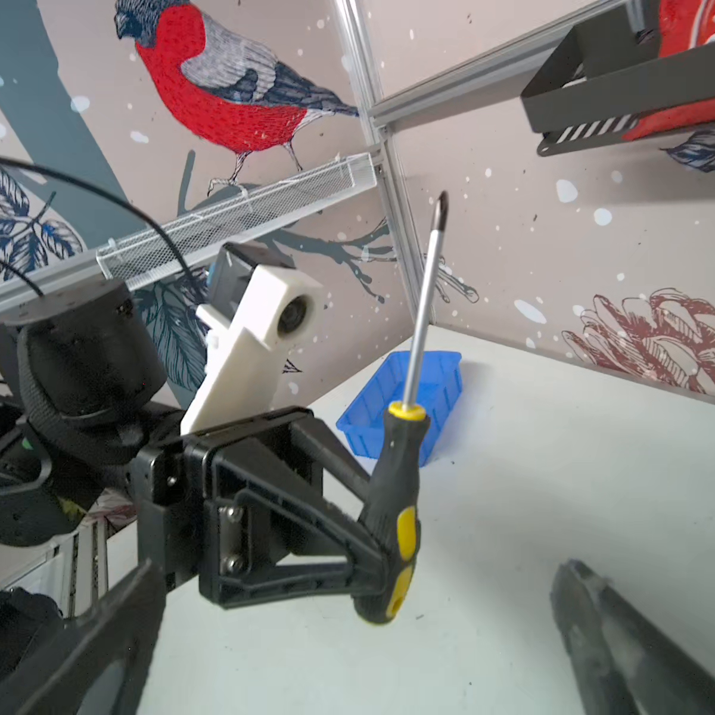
The arm's lateral step to align the jaws with the handle at <388, 517> is 0.5in to the right.
The forward distance from the fingertips along the gripper's pointing direction to the handle at <388, 517> is 1.8in.
